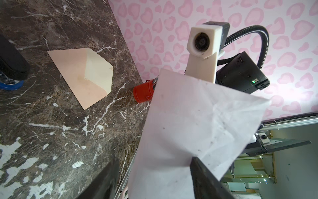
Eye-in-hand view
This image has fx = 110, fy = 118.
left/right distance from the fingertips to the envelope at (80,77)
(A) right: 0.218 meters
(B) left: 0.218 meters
B
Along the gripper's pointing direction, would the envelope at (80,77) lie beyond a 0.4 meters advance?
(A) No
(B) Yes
A
